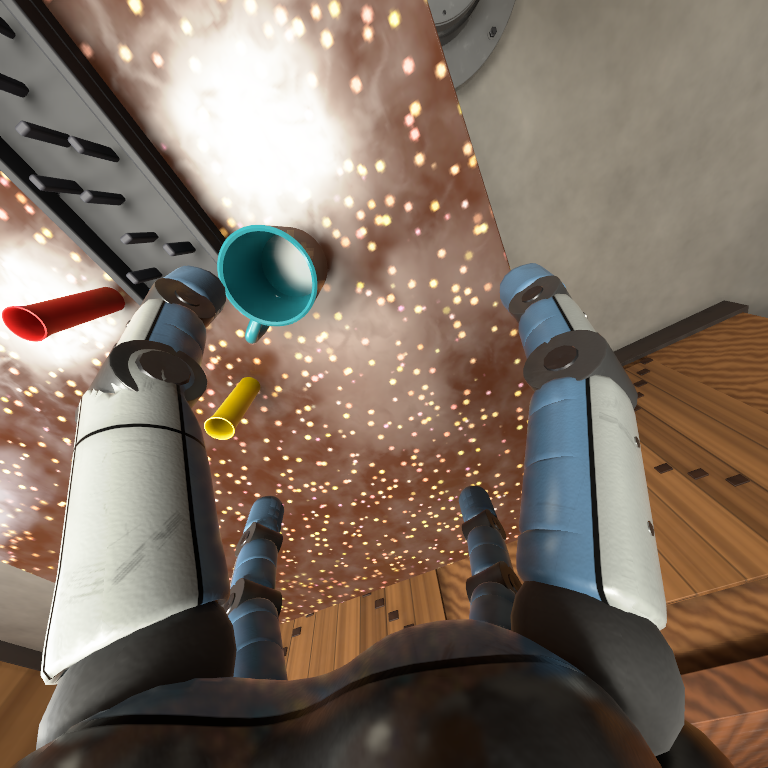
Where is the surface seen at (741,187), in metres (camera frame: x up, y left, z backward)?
(0.699, -1.271, -0.991)

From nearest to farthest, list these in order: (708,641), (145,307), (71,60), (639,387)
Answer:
(145,307) → (71,60) → (708,641) → (639,387)

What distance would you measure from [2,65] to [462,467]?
619mm

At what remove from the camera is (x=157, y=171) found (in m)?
0.231

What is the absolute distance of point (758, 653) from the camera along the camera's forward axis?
557mm

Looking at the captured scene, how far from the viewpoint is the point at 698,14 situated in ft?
2.544

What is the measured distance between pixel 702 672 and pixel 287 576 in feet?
2.776

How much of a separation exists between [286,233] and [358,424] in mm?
270

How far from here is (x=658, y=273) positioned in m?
1.124

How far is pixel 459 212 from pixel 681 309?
1529 millimetres

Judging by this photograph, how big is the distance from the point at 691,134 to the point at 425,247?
1.315 m

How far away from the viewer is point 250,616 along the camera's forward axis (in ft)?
0.316

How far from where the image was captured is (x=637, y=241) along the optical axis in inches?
41.71

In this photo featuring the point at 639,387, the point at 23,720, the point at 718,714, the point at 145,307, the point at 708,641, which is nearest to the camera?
the point at 145,307

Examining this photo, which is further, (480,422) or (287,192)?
(480,422)

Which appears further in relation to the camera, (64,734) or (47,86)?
(47,86)

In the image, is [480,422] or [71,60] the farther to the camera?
[480,422]

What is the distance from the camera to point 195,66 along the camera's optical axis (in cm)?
22.4

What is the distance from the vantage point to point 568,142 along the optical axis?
899 mm

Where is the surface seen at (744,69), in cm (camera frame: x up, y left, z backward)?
(94.5, -108.3, -83.7)

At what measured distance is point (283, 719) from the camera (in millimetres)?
29

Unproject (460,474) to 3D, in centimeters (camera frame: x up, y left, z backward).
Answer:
(-15.5, -13.1, -47.8)

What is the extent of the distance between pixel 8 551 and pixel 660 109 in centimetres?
197.2
